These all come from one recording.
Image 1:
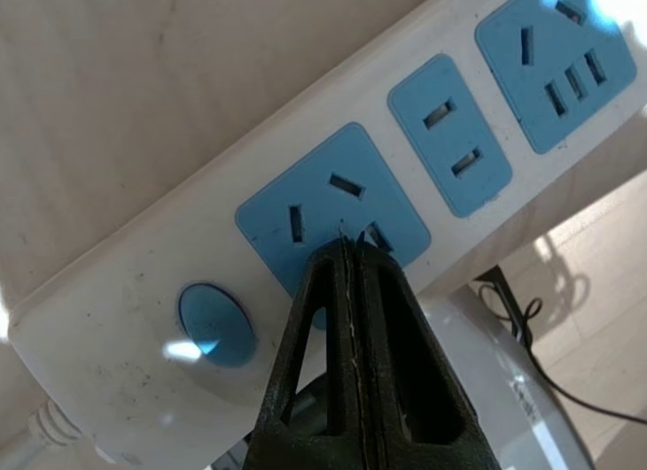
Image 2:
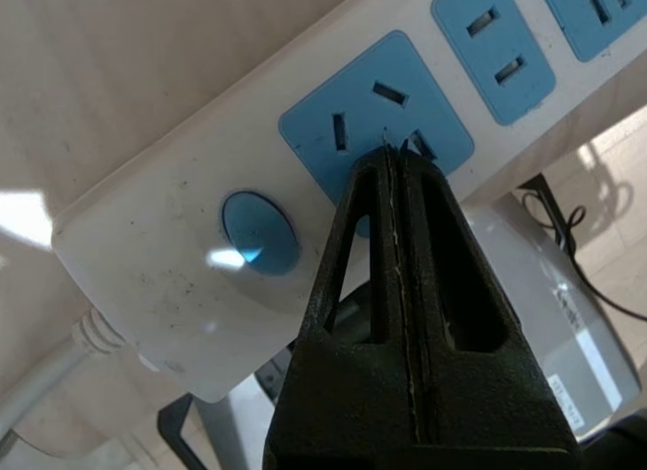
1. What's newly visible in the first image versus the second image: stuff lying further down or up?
up
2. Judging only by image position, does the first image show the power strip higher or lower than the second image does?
lower
